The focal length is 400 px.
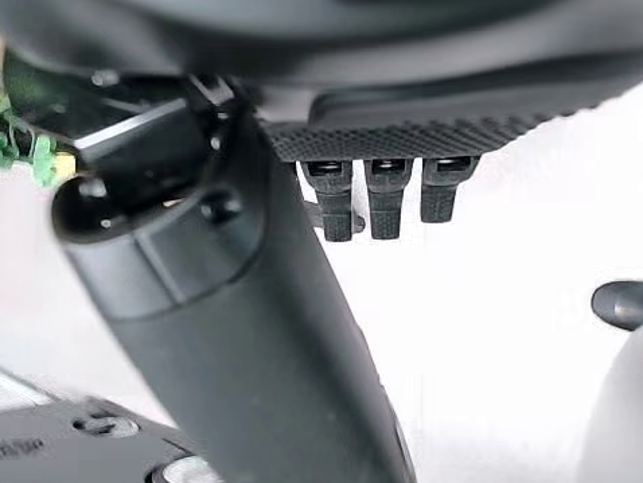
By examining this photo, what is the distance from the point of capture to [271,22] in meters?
0.051

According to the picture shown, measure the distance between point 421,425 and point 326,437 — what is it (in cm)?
61.5

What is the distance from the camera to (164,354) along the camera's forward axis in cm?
5.9

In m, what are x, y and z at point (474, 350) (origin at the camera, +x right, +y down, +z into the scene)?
(0.225, 0.161, 0.577)

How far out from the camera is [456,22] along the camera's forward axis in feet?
0.176

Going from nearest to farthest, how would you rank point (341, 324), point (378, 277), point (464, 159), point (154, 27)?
point (154, 27)
point (341, 324)
point (464, 159)
point (378, 277)

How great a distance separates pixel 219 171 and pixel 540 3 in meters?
0.046

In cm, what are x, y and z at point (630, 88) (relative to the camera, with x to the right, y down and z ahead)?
(5.0, -2.5, 6.7)

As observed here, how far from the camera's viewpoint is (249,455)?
70 millimetres

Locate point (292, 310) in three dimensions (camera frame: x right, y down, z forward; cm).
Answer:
(-0.5, 1.1, 6.4)

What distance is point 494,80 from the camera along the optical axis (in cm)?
6.3

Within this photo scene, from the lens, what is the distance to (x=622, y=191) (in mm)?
500

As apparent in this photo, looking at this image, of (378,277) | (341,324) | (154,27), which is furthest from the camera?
(378,277)

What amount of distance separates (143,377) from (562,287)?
57.4 centimetres

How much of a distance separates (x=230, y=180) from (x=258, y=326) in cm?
2.2

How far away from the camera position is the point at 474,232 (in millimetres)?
599

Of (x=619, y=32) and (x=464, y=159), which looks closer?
(x=619, y=32)

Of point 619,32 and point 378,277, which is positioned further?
point 378,277

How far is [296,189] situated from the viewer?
69 mm

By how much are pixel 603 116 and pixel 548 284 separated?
0.224 metres

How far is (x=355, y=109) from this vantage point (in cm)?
6.8

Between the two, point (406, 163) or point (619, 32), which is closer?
point (619, 32)

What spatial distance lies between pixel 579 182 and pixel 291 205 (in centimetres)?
58.1
